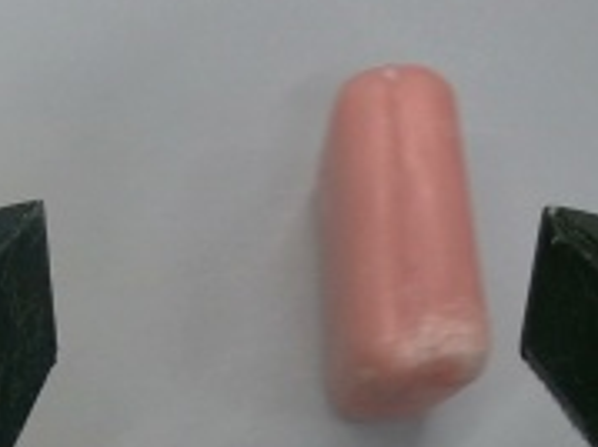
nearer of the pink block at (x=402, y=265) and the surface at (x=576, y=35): The pink block at (x=402, y=265)
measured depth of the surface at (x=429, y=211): 162 mm
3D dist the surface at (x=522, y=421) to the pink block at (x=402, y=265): 72 mm
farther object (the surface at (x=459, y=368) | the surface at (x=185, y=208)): The surface at (x=185, y=208)
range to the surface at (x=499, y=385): 202 mm
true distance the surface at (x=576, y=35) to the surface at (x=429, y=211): 128 mm
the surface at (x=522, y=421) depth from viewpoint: 198 mm
